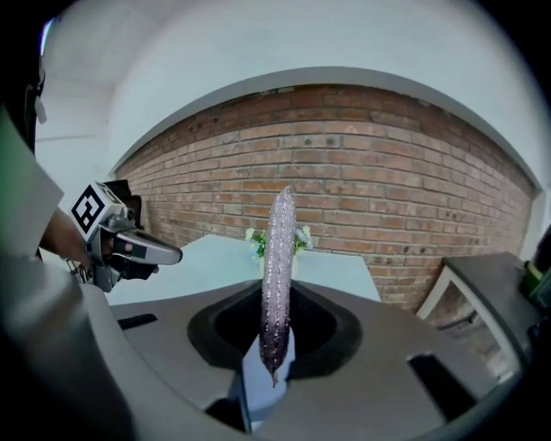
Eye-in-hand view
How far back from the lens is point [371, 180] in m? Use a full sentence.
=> Point [371, 180] is at a depth of 0.417 m.
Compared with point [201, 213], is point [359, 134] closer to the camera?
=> Yes
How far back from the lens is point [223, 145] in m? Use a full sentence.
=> By my estimate, point [223, 145] is 0.553 m from the camera.
